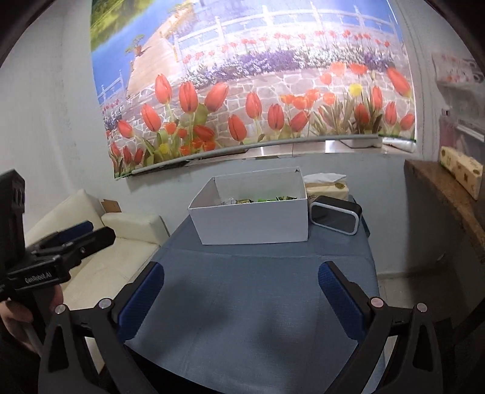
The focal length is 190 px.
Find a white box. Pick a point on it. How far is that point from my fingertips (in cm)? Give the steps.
Where the fingertips would meet: at (240, 260), depth ~ 12.9 cm
White box: at (268, 222), depth ~ 42.5 cm
Ahead = object depth - fingertip depth = 42.5 - 12.9 = 29.6 cm
Right of the fingertips ~ 6.6 cm
Down from the fingertips ~ -0.7 cm
Distance = sqrt(ahead**2 + right**2 + down**2) = sqrt(29.6**2 + 6.6**2 + (-0.7)**2) = 30.3 cm
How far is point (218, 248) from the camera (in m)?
0.483
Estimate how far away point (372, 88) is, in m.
0.427
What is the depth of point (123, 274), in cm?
81.2
